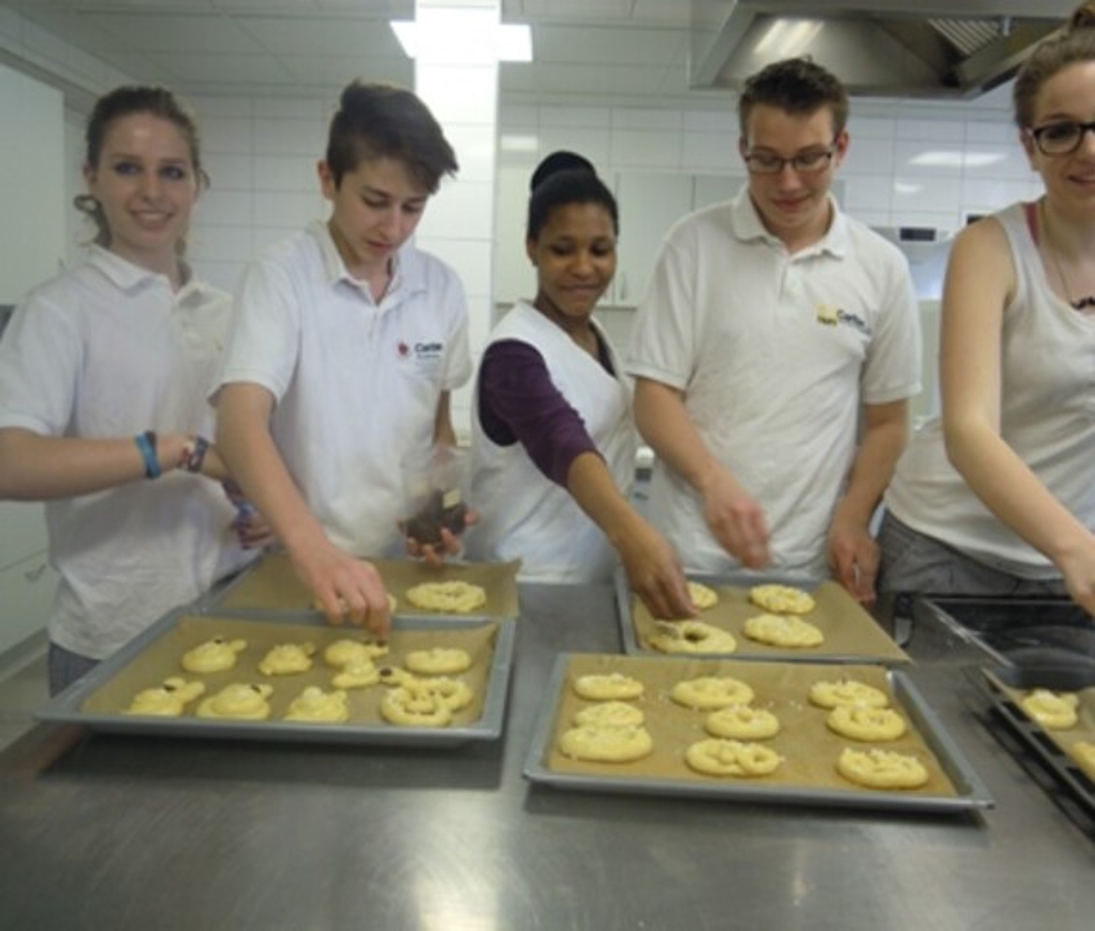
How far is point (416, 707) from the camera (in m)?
1.00
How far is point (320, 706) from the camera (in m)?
1.00
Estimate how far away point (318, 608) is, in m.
1.10
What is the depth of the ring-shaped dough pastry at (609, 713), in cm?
99.3
